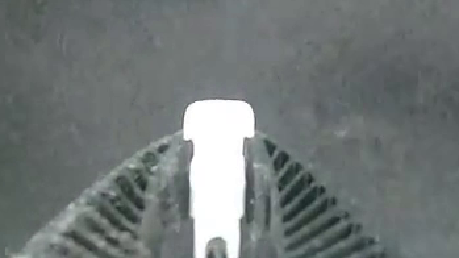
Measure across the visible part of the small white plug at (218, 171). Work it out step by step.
Actual size ≈ 2.9 cm
Endpoints: (218, 100), (218, 237)
Size in the image = 237 − 100 = 137 px
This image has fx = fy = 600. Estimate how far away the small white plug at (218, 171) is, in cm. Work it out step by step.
Distance from the camera = focal length × actual size ÷ size in the image = 600 × 2.9 ÷ 137 = 12.7 cm
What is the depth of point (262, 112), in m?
0.206
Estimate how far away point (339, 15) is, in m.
0.195
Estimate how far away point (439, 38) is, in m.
0.197
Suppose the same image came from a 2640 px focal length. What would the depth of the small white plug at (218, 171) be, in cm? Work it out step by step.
Distance from the camera = focal length × actual size ÷ size in the image = 2640 × 2.9 ÷ 137 = 55.9 cm
